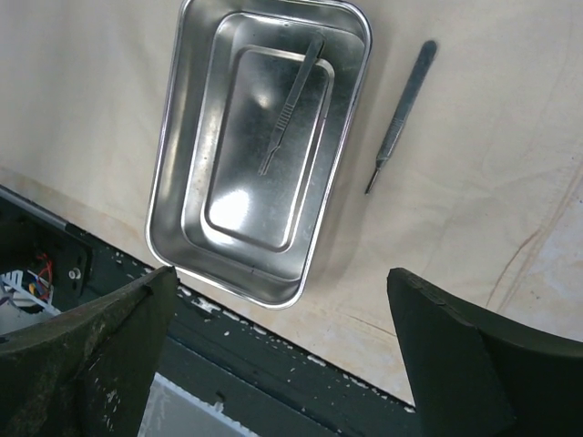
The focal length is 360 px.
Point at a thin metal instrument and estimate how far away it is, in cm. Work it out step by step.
Location: (428, 52)
Edge pixels: (369, 193), (432, 41)
Size in the image = sqrt((432 - 369)^2 + (193 - 41)^2) = 165 px
Real size ≈ 12.3 cm
Distance = focal length * real size / size in the image = 360 * 12.3 / 165 = 26.8 cm
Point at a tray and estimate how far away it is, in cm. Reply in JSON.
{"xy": [238, 228], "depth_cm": 34.7}
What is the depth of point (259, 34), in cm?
30.6
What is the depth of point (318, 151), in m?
0.308
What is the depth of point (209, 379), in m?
0.390
